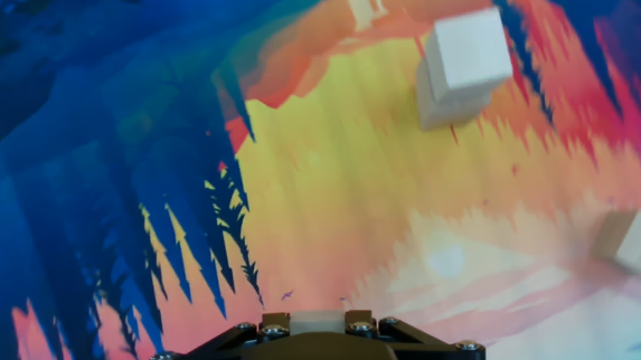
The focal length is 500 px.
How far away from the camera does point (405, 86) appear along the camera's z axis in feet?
1.056

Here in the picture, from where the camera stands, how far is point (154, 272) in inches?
12.54

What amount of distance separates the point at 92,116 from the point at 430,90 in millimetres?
213

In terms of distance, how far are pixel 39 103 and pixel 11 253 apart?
97 mm

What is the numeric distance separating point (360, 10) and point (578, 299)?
0.740 feet

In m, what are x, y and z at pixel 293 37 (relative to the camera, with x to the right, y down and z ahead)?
(-0.017, -0.091, 0.326)

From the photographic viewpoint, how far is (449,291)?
0.313 m

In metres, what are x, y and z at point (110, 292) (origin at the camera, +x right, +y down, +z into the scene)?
(-0.133, 0.071, 0.318)

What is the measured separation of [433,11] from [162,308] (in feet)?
0.832

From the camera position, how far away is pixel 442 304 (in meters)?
0.313

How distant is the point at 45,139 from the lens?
1.069ft

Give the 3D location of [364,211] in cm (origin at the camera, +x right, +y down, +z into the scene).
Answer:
(2.8, 2.0, 31.8)

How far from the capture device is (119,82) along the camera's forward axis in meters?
0.327

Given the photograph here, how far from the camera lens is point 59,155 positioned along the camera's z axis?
32.5 centimetres

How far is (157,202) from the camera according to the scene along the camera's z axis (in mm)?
321

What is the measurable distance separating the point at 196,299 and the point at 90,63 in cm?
16.6

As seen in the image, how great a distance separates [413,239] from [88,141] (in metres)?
0.216

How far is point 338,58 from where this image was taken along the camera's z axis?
0.324 meters
